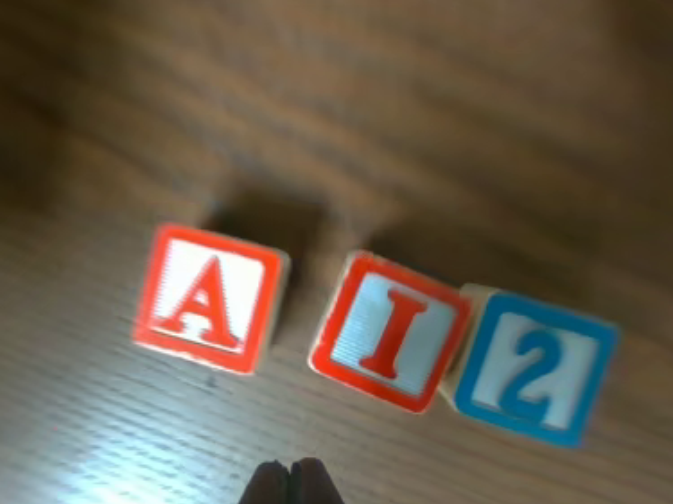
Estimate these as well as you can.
[INFO] camera depth of the cube at <392, 323> (mm): 133
[INFO] the cube at <392, 323> measured width (mm): 30
